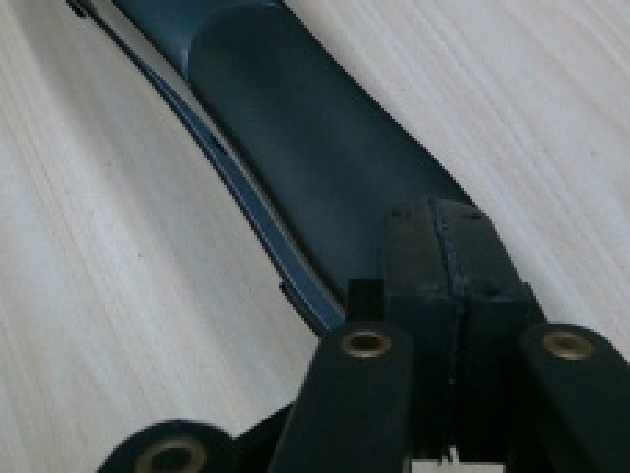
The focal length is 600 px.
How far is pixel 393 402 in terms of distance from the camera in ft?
0.20

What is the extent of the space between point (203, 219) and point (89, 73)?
0.07 m

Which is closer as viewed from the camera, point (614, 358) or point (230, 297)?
point (614, 358)

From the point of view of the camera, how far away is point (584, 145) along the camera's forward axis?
0.631ft

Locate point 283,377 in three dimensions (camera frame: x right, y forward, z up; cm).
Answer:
(-0.9, 18.6, -4.3)

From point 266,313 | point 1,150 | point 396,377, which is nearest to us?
point 396,377

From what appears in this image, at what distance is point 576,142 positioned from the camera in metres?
0.19

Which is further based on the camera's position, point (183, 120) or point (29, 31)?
point (29, 31)

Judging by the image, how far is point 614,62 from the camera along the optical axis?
19.9 cm

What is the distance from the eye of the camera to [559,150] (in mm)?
193

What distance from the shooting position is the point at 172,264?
0.658ft

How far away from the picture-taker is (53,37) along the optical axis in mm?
231

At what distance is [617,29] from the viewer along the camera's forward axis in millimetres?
202

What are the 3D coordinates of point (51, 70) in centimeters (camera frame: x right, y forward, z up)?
(-9.5, 22.7, 6.1)

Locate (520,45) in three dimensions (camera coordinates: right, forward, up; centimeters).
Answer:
(7.3, 20.5, 6.8)

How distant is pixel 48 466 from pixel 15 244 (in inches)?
2.81

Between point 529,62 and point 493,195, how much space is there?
0.05 metres

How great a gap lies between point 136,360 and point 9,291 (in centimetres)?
5.0

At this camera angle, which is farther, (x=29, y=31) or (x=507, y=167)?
(x=29, y=31)

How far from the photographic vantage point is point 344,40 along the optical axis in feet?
0.70

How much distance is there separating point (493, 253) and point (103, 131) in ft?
0.55

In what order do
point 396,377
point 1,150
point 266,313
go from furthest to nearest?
1. point 1,150
2. point 266,313
3. point 396,377

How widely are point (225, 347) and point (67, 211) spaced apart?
2.85 inches
